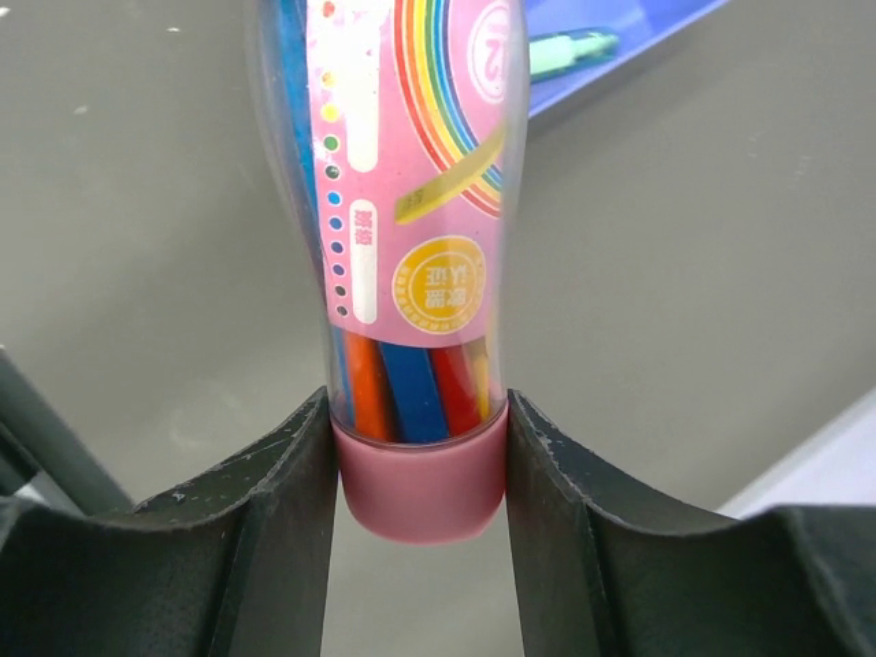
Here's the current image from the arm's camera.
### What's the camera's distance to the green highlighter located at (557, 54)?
~35 cm

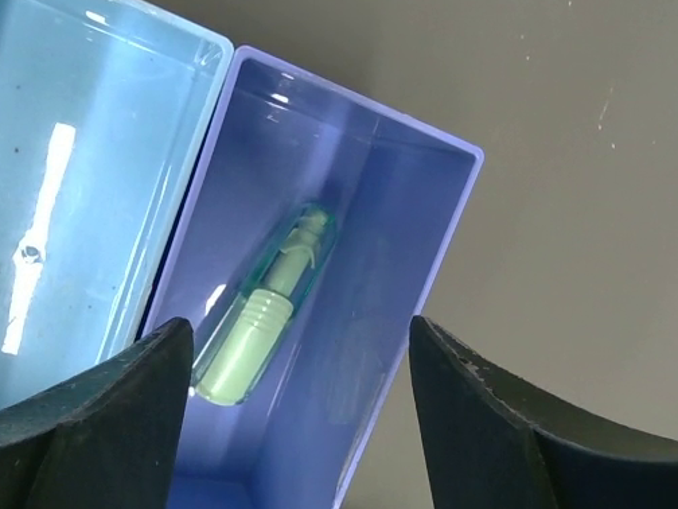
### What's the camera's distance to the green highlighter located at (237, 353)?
~20 cm

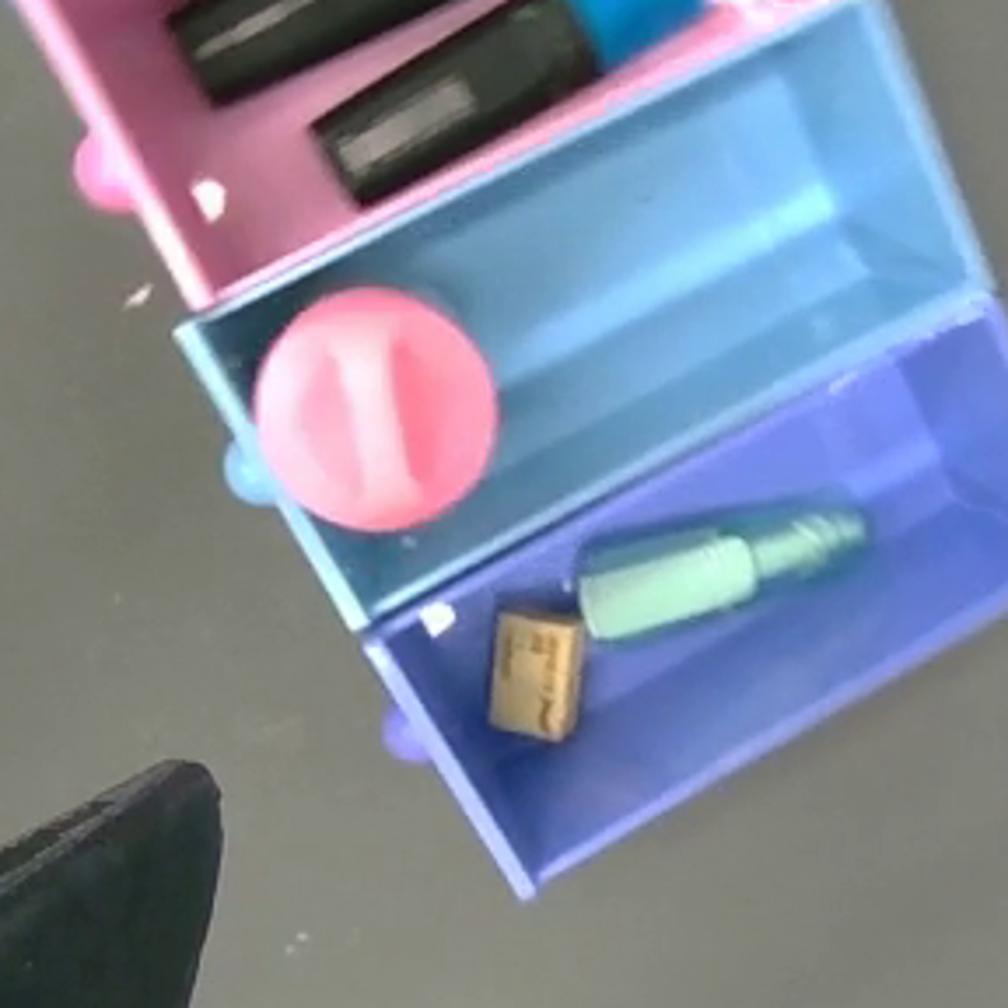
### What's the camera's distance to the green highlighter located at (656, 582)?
~38 cm

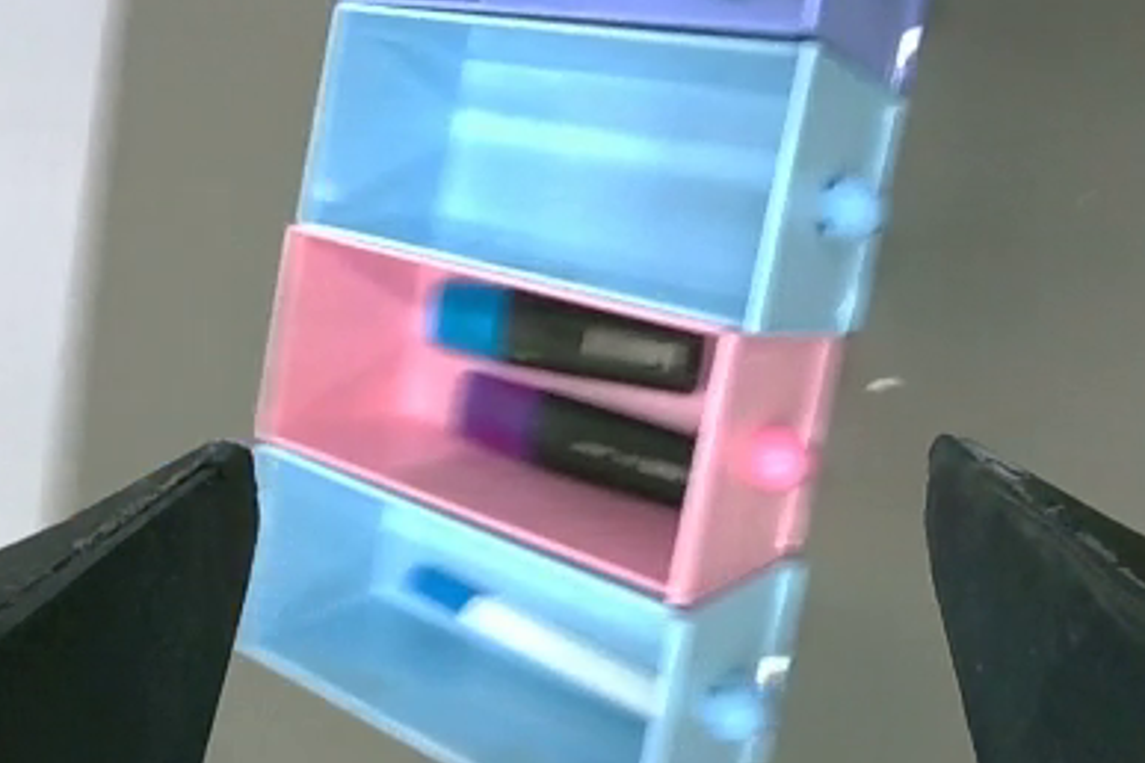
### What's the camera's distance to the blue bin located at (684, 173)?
~38 cm

